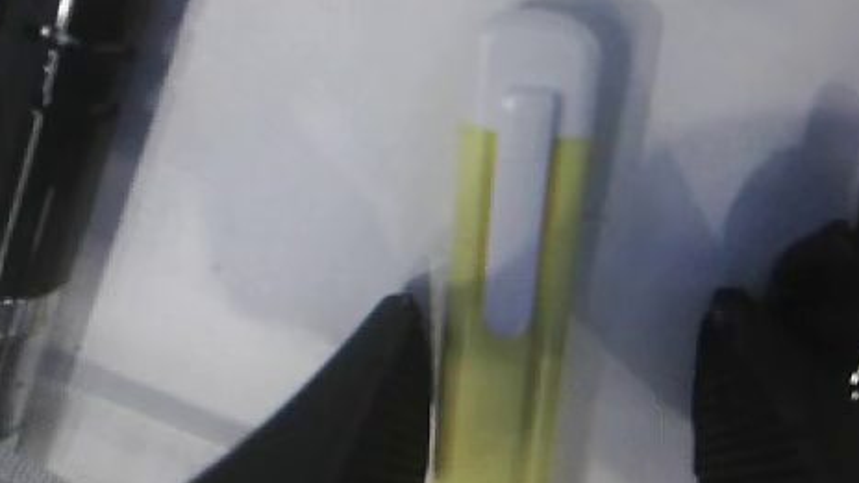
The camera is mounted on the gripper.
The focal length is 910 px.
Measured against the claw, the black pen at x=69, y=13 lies left.
